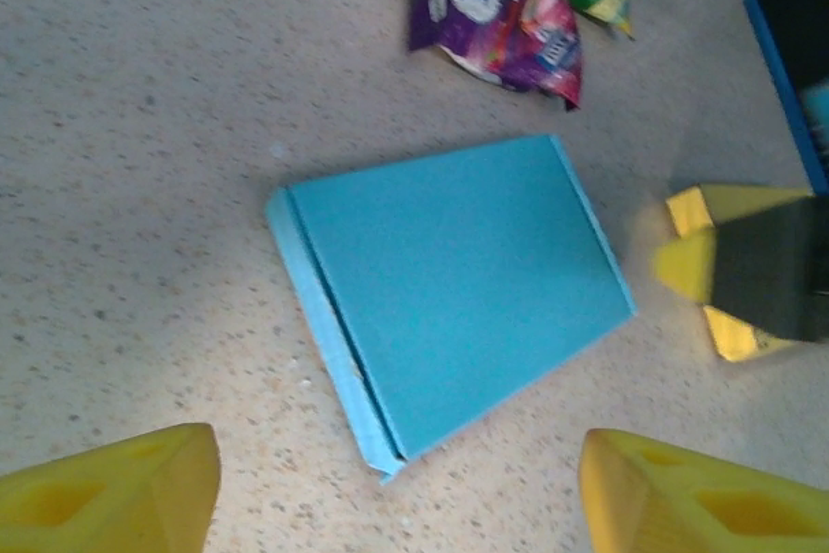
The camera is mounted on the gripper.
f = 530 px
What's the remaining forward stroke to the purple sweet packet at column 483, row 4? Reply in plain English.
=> Close to 12.2 inches.
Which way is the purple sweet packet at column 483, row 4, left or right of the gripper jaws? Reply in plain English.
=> Easy: right.
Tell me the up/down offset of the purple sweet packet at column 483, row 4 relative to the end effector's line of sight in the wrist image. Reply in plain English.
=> 2.5 inches up in the wrist view.
